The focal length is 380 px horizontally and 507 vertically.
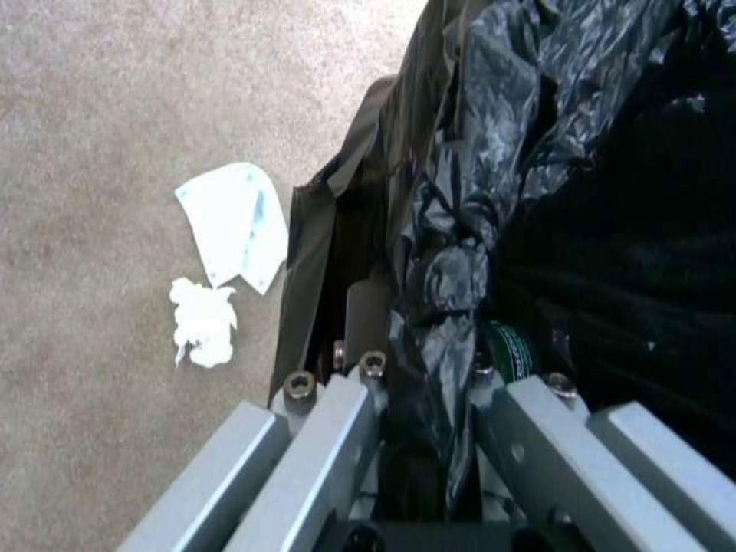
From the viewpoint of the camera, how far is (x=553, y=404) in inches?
3.44

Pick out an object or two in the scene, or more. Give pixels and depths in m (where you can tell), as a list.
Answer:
- paper scrap (233, 222): 0.401 m
- green label (511, 348)
- crinkled bag (445, 277): 0.097 m

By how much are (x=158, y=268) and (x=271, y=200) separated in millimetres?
126

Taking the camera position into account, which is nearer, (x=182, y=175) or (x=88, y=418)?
(x=88, y=418)

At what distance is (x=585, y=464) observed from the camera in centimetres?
7.3

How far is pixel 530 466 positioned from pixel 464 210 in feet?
0.158

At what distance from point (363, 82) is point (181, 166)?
289mm

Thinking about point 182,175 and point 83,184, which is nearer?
point 83,184

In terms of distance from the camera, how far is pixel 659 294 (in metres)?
0.176

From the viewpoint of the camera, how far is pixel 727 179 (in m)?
0.156

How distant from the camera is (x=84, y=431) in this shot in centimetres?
31.9

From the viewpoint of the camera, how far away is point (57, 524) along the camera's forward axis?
30.3 cm

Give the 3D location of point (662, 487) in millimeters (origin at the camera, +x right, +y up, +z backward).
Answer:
(57, -31, -71)

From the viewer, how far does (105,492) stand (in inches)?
12.70

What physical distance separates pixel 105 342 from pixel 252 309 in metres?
0.139

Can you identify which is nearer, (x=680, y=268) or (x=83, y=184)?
(x=680, y=268)

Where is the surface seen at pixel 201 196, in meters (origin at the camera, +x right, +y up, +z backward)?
(-0.171, 0.060, -0.386)

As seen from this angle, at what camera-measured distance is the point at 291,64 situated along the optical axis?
49.3 cm
